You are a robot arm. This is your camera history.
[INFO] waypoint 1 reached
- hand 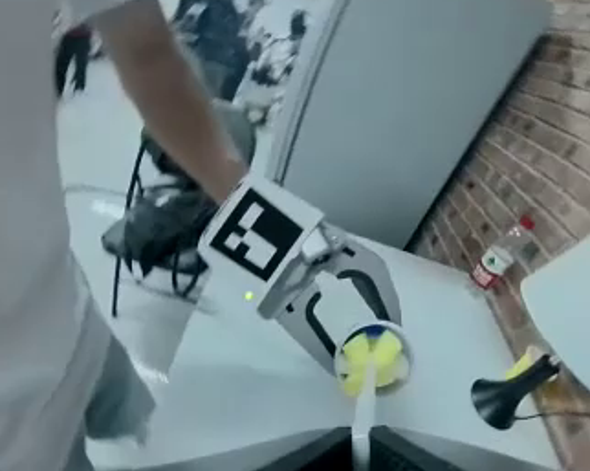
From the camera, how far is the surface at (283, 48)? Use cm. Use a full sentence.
The surface at (283, 48) is at a depth of 361.4 cm.
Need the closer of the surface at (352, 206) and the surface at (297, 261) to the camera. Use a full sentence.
Looking at the surface at (352, 206) and the surface at (297, 261), what sits nearer the lens is the surface at (297, 261).
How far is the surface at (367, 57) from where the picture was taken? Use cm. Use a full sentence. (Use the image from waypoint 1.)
Measured from the camera, the surface at (367, 57) is 66.5 cm away.
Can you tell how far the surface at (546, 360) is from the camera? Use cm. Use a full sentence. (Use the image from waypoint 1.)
Measured from the camera, the surface at (546, 360) is 25.2 cm away.
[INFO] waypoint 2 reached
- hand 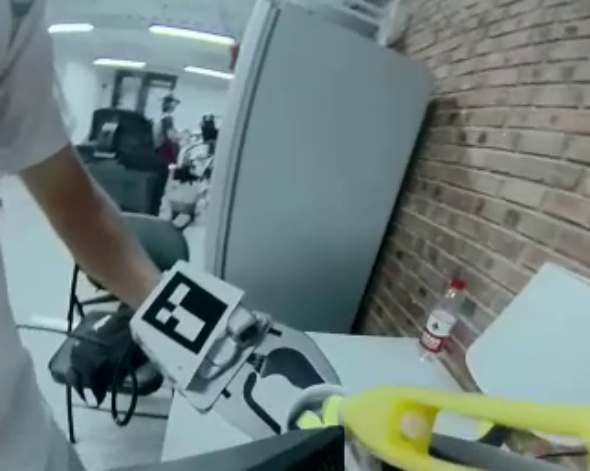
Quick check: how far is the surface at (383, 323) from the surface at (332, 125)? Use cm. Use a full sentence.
Measured in 3D, the distance from the surface at (383, 323) to the surface at (332, 125) is 67.1 cm.
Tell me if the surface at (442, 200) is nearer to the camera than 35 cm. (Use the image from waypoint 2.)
no
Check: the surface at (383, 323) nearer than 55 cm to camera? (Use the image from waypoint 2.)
no
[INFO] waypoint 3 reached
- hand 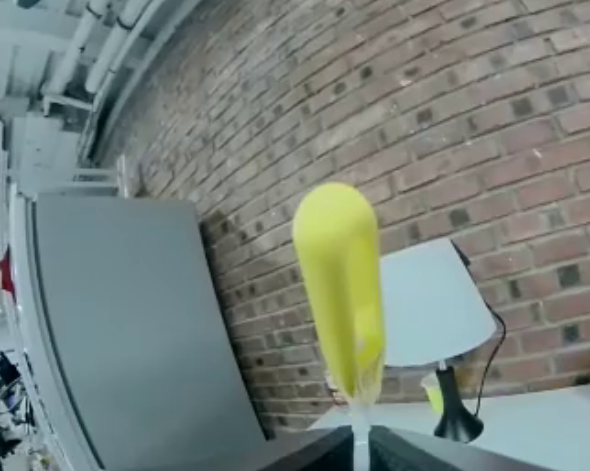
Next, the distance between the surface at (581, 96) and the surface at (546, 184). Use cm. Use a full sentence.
Measured in 3D, the distance from the surface at (581, 96) to the surface at (546, 184) is 20.4 cm.
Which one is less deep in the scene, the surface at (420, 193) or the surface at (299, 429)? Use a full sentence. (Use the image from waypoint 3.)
Looking at the surface at (420, 193) and the surface at (299, 429), the camera sits closer to the surface at (420, 193).
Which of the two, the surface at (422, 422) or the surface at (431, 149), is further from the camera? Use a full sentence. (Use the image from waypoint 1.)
Between the surface at (422, 422) and the surface at (431, 149), the greater distance from the camera belongs to the surface at (431, 149).
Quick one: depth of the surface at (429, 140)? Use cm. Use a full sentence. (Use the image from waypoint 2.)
The image puts the surface at (429, 140) at a depth of 85.5 cm.
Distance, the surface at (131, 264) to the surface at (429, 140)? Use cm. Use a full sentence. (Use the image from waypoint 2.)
Taking depth into account, the surface at (131, 264) and the surface at (429, 140) are 90.3 cm apart.
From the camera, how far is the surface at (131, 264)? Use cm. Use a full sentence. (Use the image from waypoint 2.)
From where the picture was taken, the surface at (131, 264) is about 30.7 cm away.
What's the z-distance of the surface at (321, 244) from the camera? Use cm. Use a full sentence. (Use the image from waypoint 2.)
The surface at (321, 244) sits 87.9 cm from the camera.
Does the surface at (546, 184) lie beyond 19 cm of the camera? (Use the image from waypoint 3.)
yes
